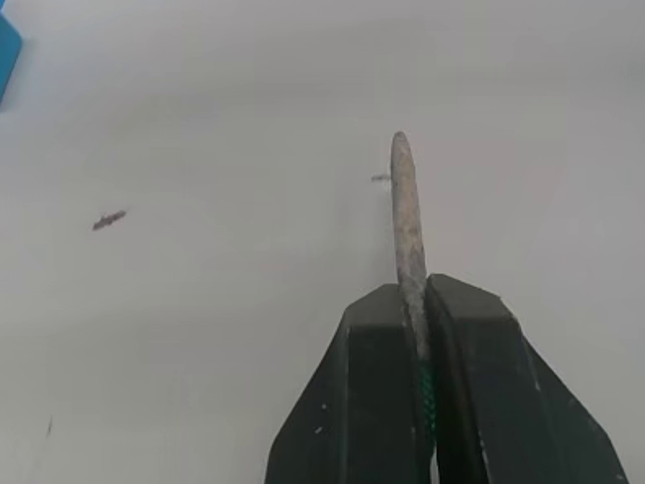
Input: What's the length of the vector from the spot at pixel (517, 372) to the spot at pixel (300, 432)?
Options: 47 millimetres | 90 millimetres | 25 millimetres | 13 millimetres
Output: 25 millimetres
Input: how far away is the spot at pixel (424, 315) from the camera in this shot
Options: 57 millimetres | 93 millimetres
Output: 93 millimetres
Input: am i right that the spot at pixel (201, 360) is further from camera than the spot at pixel (300, 432)
Options: No | Yes
Output: Yes
Input: Does the spot at pixel (365, 253) or the spot at pixel (517, 372) sit farther from the camera?
Options: the spot at pixel (365, 253) | the spot at pixel (517, 372)
Output: the spot at pixel (365, 253)
Input: Quick sanity check: the spot at pixel (438, 313) more than 55 millimetres out from the camera?
Options: No | Yes
Output: Yes
Input: please estimate depth for the spot at pixel (425, 357)
Options: 86 millimetres | 163 millimetres | 308 millimetres | 45 millimetres
Output: 86 millimetres
